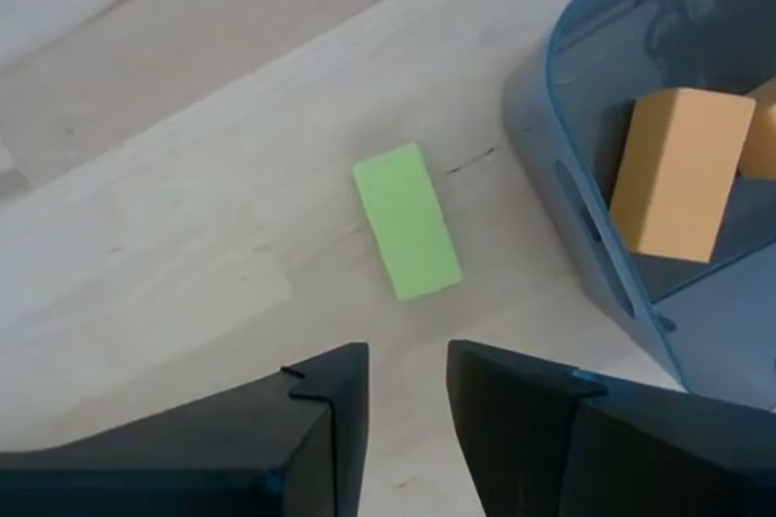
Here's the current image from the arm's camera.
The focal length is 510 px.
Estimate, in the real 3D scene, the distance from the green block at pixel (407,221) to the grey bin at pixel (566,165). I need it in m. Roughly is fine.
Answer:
about 0.07 m
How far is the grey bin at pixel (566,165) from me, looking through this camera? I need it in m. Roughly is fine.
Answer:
about 0.16 m
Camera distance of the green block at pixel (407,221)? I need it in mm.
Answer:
about 212 mm
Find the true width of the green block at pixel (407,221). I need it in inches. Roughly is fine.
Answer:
about 1 in
